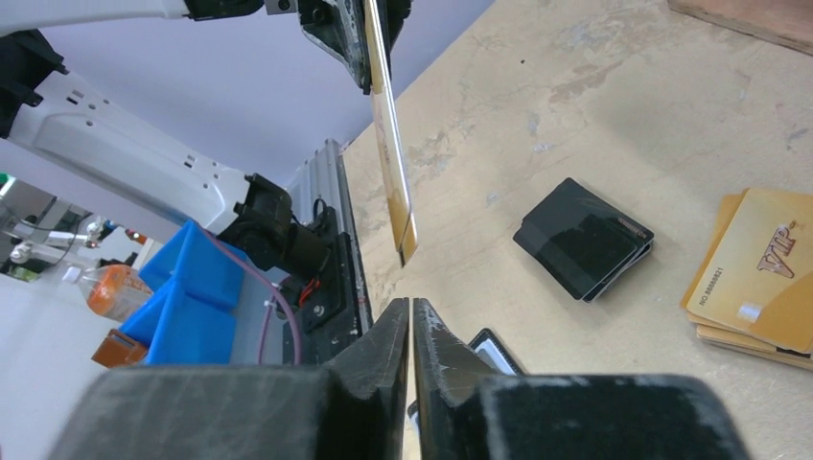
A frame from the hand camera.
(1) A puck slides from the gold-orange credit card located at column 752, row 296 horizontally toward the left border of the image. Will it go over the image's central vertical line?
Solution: yes
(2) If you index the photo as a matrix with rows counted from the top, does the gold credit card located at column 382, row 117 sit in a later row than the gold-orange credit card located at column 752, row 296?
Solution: no
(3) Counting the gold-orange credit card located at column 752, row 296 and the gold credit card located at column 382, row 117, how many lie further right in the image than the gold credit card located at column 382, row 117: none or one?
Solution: one
